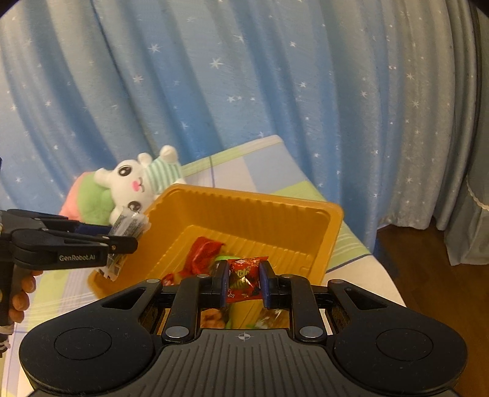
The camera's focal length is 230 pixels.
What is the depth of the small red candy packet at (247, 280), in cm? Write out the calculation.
Physical size ≈ 2.5 cm
Edge pixels: (247, 258), (247, 299)
Size in pixels = 299 - 258 = 41 px
Depth = focal length · physical size / size in pixels = 230 · 2.5 / 41 = 14.0 cm
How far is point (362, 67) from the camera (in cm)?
46.2
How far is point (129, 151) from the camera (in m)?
0.545
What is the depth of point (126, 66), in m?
0.431
